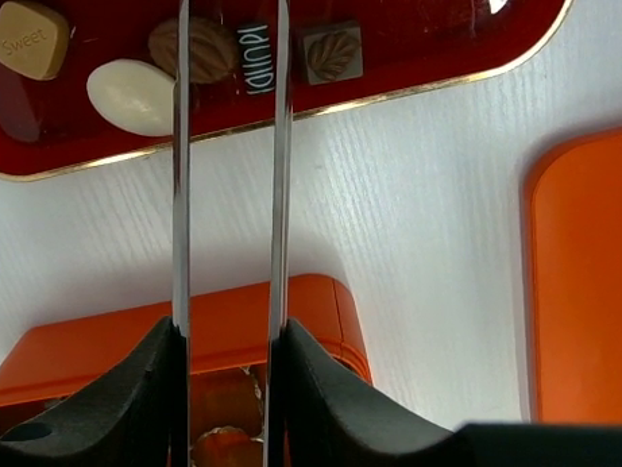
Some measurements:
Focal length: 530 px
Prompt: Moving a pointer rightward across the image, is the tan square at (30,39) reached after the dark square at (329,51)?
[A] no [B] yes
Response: [A]

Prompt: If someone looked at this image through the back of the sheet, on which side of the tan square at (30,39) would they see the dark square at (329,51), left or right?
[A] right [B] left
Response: [B]

